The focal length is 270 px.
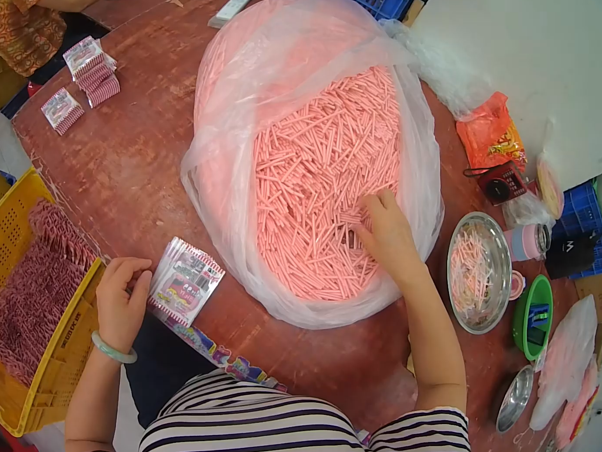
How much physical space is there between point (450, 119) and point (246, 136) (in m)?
0.597

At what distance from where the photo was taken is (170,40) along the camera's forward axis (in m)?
0.453

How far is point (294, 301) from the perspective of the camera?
1.151ft

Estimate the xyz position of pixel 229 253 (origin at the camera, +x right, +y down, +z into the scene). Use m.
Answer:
(-0.092, 0.036, 0.334)

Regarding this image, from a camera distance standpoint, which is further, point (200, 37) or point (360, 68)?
point (200, 37)

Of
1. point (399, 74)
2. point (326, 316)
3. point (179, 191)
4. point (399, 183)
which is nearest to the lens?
point (326, 316)

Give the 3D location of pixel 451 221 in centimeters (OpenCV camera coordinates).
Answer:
(34.2, -0.9, 53.8)

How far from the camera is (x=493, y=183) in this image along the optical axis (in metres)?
0.552

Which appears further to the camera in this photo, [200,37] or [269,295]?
[200,37]

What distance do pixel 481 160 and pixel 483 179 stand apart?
1.98 inches

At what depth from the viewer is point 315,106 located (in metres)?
0.386

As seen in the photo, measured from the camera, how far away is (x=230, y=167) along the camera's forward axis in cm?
33.2

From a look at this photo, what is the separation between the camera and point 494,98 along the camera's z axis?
1.724ft

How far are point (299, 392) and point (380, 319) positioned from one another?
18.5 cm

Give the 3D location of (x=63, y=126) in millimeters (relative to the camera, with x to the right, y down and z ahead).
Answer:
(-459, -195, 338)

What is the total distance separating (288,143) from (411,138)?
0.823 feet

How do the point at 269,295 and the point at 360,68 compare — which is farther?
the point at 360,68

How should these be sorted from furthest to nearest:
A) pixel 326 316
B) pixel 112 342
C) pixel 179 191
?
1. pixel 179 191
2. pixel 326 316
3. pixel 112 342

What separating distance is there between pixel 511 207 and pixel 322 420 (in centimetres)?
70.0

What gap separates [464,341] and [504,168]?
16.35 inches

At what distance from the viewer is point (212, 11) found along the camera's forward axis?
0.511 metres

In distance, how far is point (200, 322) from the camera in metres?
0.361

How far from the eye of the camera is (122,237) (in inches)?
13.87
